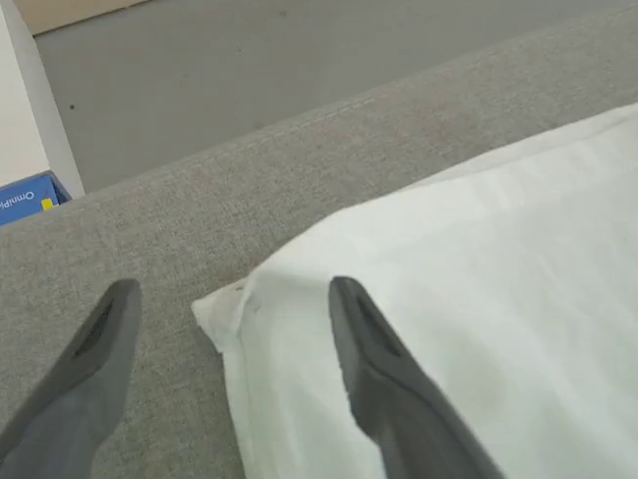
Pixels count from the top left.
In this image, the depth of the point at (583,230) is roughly 7.0 inches.
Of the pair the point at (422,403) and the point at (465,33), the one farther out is the point at (465,33).
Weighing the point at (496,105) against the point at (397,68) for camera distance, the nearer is the point at (496,105).
